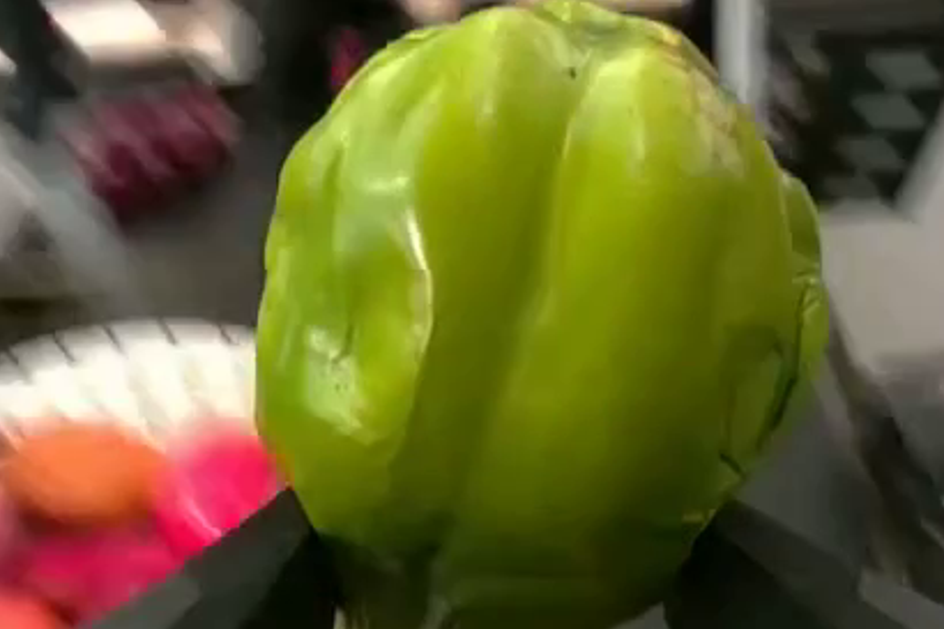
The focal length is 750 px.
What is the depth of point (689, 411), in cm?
7.1
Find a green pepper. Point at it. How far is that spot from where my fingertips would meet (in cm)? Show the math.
Where the fingertips would meet: pixel (499, 509), depth ≈ 11.0 cm
Green pepper: pixel (544, 314), depth ≈ 6.8 cm
Ahead = object depth − fingertip depth = 6.8 − 11.0 = -4.2 cm
Right of the fingertips ≈ 0.0 cm
Down from the fingertips ≈ -2.5 cm
Straight-line distance = √(ahead² + right² + down²) = √((-4.2)² + 0.0² + (-2.5)²) = 4.9 cm
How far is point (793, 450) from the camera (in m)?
0.385
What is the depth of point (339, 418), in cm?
7.6
